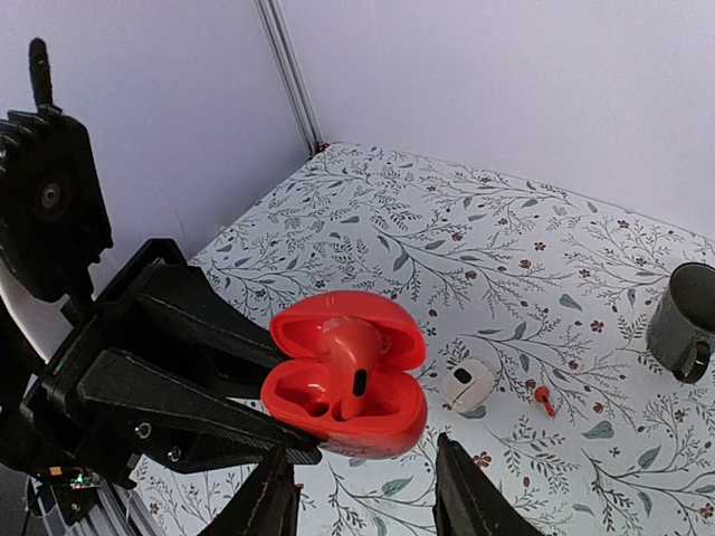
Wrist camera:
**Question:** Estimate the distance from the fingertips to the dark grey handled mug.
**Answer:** 348 millimeters

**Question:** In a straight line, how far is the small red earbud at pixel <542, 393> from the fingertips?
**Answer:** 305 millimeters

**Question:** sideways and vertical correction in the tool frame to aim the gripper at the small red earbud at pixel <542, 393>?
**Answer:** right 180 millimeters, down 167 millimeters

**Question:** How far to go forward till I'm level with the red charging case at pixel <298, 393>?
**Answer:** 21 millimeters

